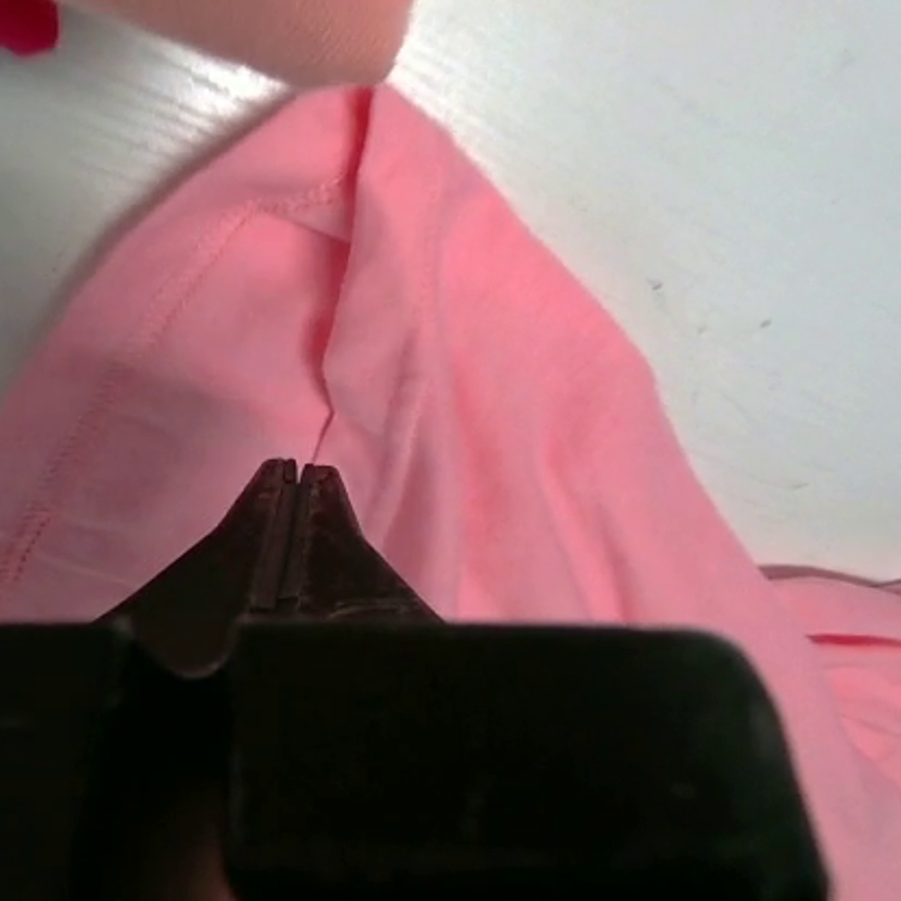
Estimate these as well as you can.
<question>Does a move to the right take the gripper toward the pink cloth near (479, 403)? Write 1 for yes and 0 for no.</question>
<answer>1</answer>
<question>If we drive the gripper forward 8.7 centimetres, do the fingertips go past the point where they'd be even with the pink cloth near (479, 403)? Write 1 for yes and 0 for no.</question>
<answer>1</answer>
